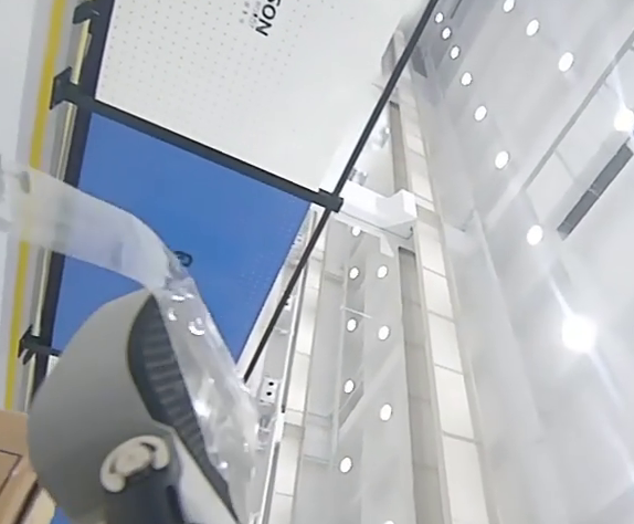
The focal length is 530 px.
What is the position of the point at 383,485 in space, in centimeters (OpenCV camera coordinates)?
(115.0, 405.5, 927.7)

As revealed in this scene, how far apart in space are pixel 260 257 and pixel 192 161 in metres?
0.55

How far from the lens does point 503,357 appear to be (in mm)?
9294

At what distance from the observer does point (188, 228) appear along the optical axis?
8.865 feet

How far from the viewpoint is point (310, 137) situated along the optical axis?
238.4 cm

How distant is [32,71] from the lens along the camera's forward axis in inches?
82.01

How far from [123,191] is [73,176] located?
20.6 cm

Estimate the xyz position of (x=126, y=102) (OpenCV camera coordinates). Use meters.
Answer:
(-0.756, -0.641, 2.394)

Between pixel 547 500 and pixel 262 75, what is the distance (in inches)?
319.27

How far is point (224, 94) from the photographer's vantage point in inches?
91.61

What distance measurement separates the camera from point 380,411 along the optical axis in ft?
33.10

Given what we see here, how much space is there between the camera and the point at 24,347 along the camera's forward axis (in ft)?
10.44

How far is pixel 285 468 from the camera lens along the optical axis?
9594 millimetres

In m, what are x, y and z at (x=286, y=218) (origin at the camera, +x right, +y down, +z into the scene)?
(-0.136, -0.205, 2.619)

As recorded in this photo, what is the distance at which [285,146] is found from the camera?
242.1cm
